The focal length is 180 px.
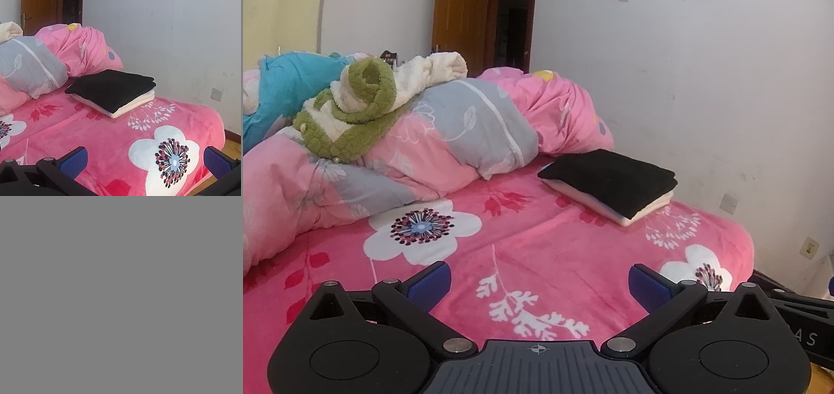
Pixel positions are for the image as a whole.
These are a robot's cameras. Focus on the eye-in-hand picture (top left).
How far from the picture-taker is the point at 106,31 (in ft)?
6.02

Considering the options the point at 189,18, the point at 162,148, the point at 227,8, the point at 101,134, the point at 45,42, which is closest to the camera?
the point at 162,148

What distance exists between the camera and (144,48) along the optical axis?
155.4cm

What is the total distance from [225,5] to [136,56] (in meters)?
0.90

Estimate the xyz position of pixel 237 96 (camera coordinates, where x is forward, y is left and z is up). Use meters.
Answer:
(1.097, -0.827, 0.017)

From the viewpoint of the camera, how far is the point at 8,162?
8.2 cm

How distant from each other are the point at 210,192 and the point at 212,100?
4.467 feet

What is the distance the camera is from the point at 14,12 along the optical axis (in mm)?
2035

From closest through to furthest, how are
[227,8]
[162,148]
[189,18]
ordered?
1. [162,148]
2. [227,8]
3. [189,18]

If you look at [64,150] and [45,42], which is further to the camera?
[45,42]

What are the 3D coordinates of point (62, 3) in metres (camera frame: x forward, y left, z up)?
(2.547, 0.968, 1.504)

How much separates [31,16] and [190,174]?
2.46 meters

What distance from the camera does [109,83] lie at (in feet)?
2.16

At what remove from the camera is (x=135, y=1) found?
4.781 ft

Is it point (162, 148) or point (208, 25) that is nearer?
point (162, 148)

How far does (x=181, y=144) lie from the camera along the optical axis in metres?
0.47

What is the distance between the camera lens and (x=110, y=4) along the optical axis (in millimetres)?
1683

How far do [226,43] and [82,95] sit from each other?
1.01 m

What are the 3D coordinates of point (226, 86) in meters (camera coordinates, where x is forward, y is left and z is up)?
(1.139, -0.755, 0.089)

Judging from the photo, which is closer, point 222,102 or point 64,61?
point 64,61

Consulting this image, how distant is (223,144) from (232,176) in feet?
2.08

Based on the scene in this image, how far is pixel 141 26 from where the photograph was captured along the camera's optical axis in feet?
4.92

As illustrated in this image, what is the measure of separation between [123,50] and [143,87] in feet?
3.88
